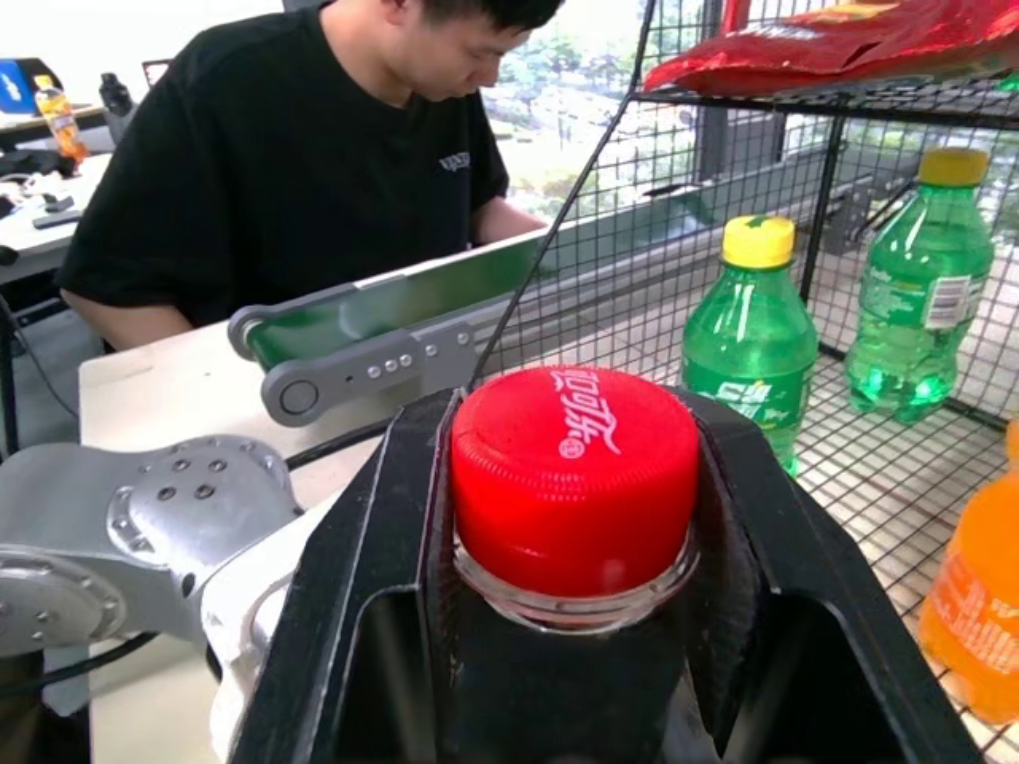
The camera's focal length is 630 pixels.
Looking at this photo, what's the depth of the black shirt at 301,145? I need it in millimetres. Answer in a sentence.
Measured from the camera, the black shirt at 301,145 is 727 mm away.
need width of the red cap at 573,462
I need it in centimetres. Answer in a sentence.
Side to side, the width of the red cap at 573,462 is about 2.8 cm.
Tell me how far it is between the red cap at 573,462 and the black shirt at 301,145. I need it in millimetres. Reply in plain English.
Straight-line distance, the red cap at 573,462 to the black shirt at 301,145: 755 mm.
